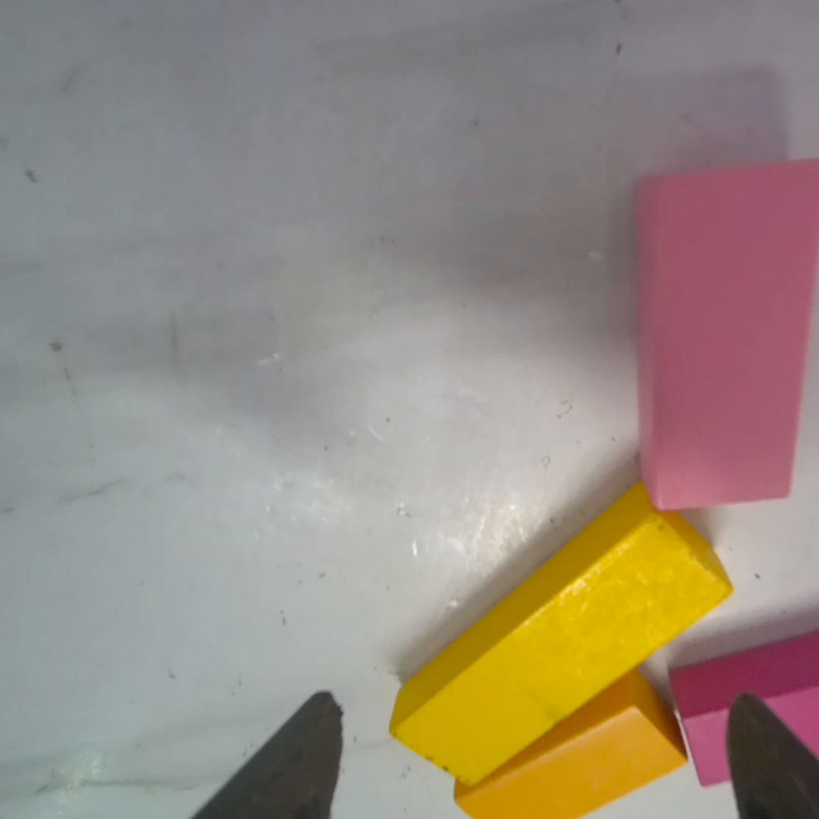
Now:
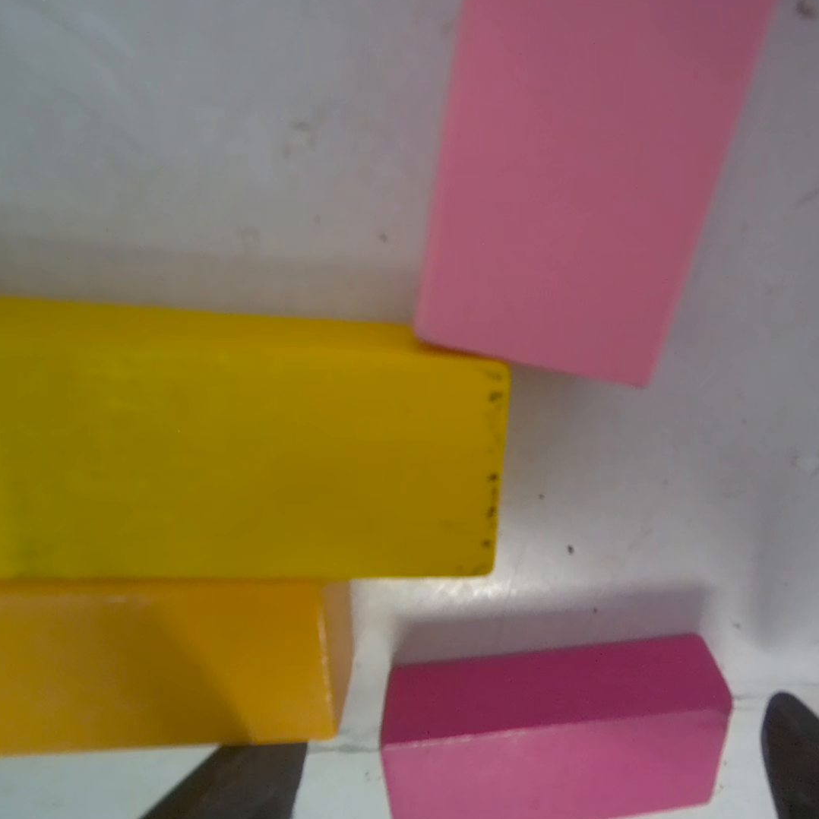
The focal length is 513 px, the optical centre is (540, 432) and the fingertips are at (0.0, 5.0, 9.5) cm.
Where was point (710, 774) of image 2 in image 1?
out of view
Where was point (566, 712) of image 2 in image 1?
[787, 684]
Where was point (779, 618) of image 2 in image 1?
out of view
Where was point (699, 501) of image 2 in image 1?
out of view
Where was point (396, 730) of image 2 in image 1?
[683, 712]
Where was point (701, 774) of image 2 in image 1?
out of view
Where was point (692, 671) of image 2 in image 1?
out of view
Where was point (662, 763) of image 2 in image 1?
out of view
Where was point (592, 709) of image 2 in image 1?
[805, 678]
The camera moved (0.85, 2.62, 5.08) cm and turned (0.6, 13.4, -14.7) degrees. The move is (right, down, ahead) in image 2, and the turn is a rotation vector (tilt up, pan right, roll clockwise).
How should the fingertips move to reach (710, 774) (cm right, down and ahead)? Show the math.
In image 1: out of view, so can't triangulate
Depth ≈ 9.4 cm
Right of the camera ≈ 3.1 cm
Down from the camera ≈ 5.9 cm
From the fingertips = (right, down, depth) - fingertips = (3.1, 5.9, 9.4) - (0.0, 5.0, 9.5) = (3.1, 0.9, -0.1) cm
Between the fingers? maybe
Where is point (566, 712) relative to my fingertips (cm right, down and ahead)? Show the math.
In image 1: (787, 684)
Lens distortion: small, but non-square pixels can throw off triangulation
Depth ≈ 8.5 cm
Right of the camera ≈ 0.4 cm
Down from the camera ≈ 4.4 cm
From the fingertips = (right, down, depth) - fingertips = (0.4, 4.4, 8.5) - (0.0, 5.0, 9.5) = (0.4, -0.6, -1.0) cm
Between the fingers? maybe
